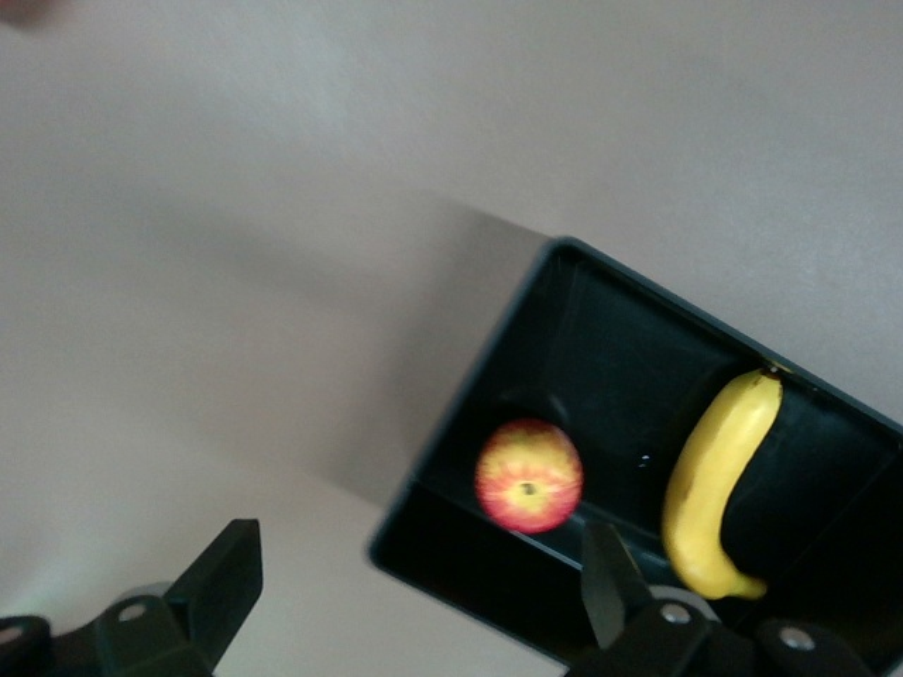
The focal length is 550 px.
Query: What would you say the width of the apple at <528, 477> is?
Result: About 7.3 cm across.
Query: How much distance separates the camera from the box at <594, 339>?
Result: Maybe 39.5 cm.
Query: how far is the box at <594, 339> from the apple at <528, 477> in real life
Result: Best guess: 11.1 cm.
Query: The apple at <528, 477> — depth?
Result: Approximately 36.1 cm.
